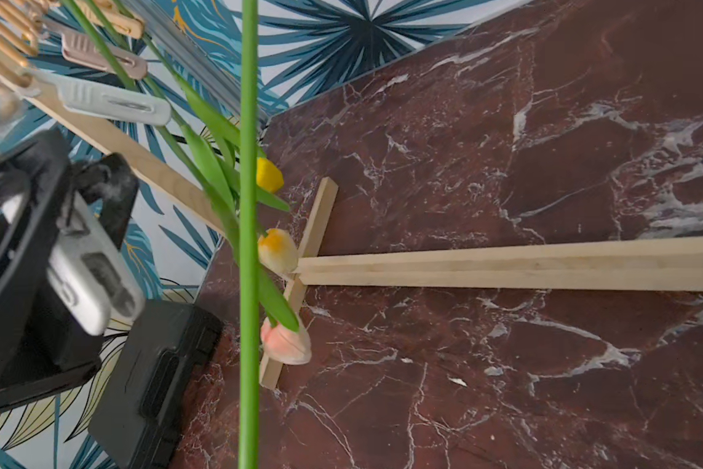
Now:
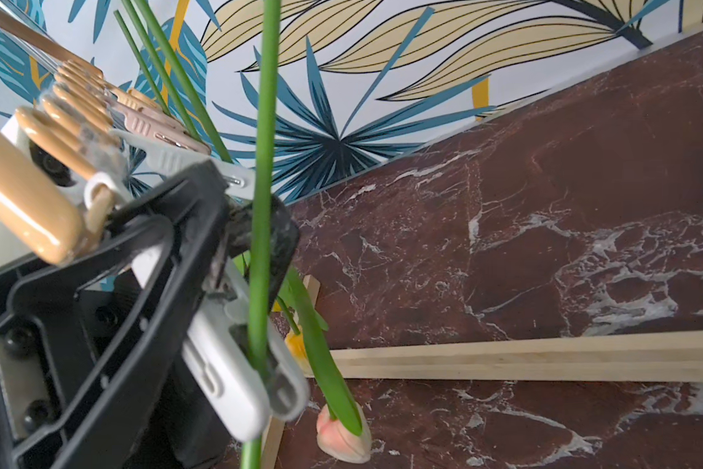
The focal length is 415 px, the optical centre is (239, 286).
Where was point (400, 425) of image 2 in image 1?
[415, 334]
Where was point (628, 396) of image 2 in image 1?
[680, 307]
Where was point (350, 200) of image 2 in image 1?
[378, 94]
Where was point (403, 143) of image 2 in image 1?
[445, 24]
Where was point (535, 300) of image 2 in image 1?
[583, 202]
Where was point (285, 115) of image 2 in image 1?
out of view
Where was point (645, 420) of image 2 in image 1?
[696, 332]
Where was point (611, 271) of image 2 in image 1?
[682, 168]
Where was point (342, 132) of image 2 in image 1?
[375, 10]
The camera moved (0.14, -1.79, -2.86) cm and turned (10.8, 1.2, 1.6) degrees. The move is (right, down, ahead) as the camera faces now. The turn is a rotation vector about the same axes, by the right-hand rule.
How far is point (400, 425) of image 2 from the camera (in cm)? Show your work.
Match in image 1: (415, 334)
Lens distortion: small, but non-square pixels can throw off triangulation
Estimated depth ≈ 40.9 cm
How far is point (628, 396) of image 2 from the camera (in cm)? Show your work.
Match in image 1: (680, 307)
Lens distortion: small, but non-square pixels can throw off triangulation
Estimated depth ≈ 29.2 cm
